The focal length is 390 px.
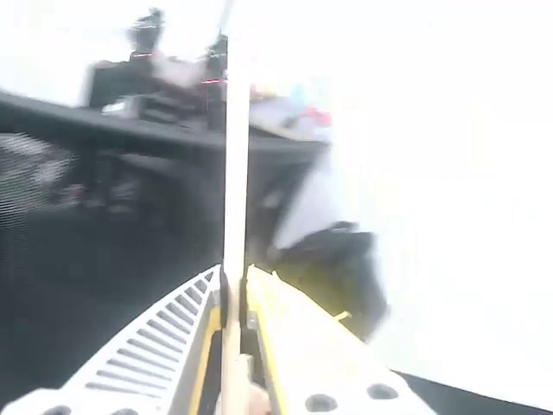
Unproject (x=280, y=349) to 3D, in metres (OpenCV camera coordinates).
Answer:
(0.003, 0.032, 0.086)

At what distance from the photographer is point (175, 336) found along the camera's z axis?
92 mm

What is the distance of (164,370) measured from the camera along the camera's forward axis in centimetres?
8.1

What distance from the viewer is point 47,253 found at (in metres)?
0.513

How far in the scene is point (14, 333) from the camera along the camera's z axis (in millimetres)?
438

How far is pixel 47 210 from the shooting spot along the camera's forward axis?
496 mm

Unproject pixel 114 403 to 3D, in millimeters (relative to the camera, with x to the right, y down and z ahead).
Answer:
(-26, 35, 68)

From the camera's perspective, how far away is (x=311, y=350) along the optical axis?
0.085m

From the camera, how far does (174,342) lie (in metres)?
0.089

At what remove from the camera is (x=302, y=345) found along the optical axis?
0.087 metres

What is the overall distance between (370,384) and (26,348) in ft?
1.541

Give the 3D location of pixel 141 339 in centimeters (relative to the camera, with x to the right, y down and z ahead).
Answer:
(-2.8, 3.1, 8.9)

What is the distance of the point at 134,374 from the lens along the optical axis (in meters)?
0.080
